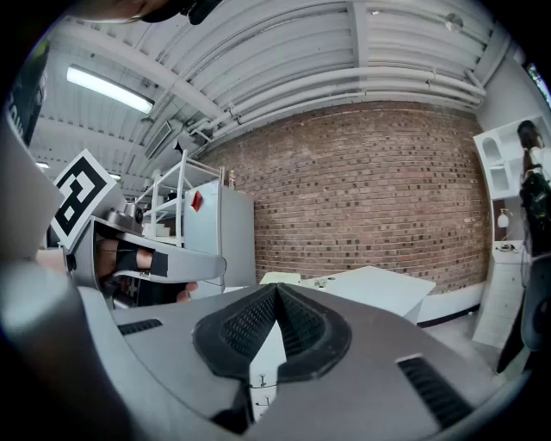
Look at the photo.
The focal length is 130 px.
Range to the spot at (299, 133)? Measure in feet. -> 4.7
depth of the spot at (370, 145)
Measure in feet. -> 3.6
Which is the far one, the spot at (215, 266) or the spot at (321, 237)? -> spot at (321, 237)
what depth is the spot at (200, 251) at
Measure in feet. -> 3.5
depth from camera for the spot at (330, 242)
Measure in feet. -> 4.0
For the log: distance between the spot at (330, 242) and the spot at (321, 237)? Measure in feet. -> 0.3
